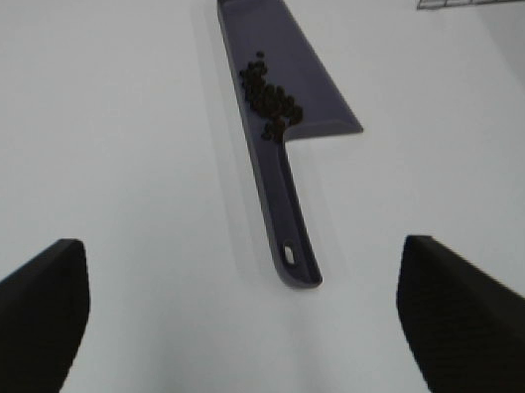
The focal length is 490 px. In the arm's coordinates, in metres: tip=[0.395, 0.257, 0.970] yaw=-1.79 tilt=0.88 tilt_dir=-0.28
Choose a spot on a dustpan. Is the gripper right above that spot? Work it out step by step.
Dustpan: pixel (301, 90)
Spot straight below the gripper: (204, 369)
Error right in the picture ~ 0.087 m
Error up in the picture ~ 0.261 m
Picture right, in the arm's axes = (cos(yaw), sin(yaw)) = (cos(-1.79), sin(-1.79)) = (-0.217, -0.976)
Picture up, in the arm's axes = (-sin(yaw), cos(yaw)) = (0.976, -0.217)
Move = error right * picture right + error up * picture up = 0.087 * (-0.217, -0.976) + 0.261 * (0.976, -0.217) = (0.236, -0.142) m
Goal = tip + move = (0.395, 0.257) + (0.236, -0.142) = (0.631, 0.115) m
Distance to move = sqrt(0.236**2 + (-0.142)**2) = 0.275 m
Lined up (within 0.02 m)? 0.275 >= 0.02, so no
